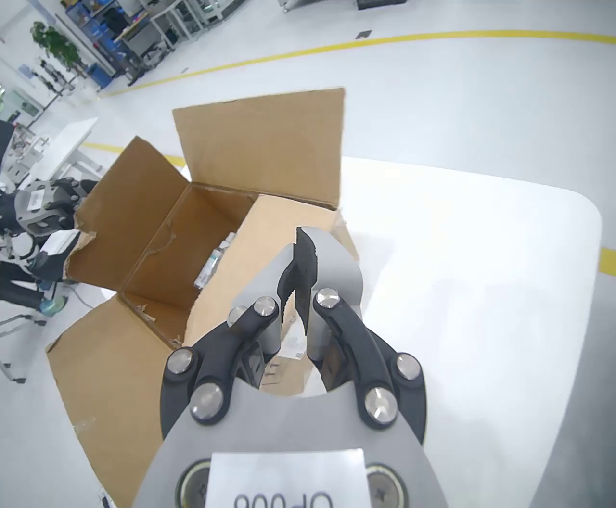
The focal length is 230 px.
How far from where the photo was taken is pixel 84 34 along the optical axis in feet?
11.260

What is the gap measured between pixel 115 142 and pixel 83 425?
3.513m

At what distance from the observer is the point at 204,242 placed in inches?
18.78

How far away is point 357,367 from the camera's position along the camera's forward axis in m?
0.065

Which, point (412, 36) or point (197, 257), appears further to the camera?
point (412, 36)

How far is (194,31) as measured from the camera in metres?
3.566

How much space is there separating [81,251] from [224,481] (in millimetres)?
409

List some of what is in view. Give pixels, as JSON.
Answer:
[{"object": "small white bottle", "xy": [213, 261]}]

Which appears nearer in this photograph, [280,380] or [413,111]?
[280,380]

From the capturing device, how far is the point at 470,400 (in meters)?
0.262

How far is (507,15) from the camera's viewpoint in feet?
4.572

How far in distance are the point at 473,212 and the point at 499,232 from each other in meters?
0.047

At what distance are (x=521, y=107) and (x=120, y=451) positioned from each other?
182.1 cm

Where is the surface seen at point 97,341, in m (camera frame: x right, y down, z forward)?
(-0.274, 0.133, 0.294)

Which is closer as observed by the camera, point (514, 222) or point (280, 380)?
point (280, 380)

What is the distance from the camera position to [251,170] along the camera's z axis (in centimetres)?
32.1

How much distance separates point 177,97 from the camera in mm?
2611

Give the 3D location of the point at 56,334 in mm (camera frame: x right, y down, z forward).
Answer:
(-1828, 683, 1579)
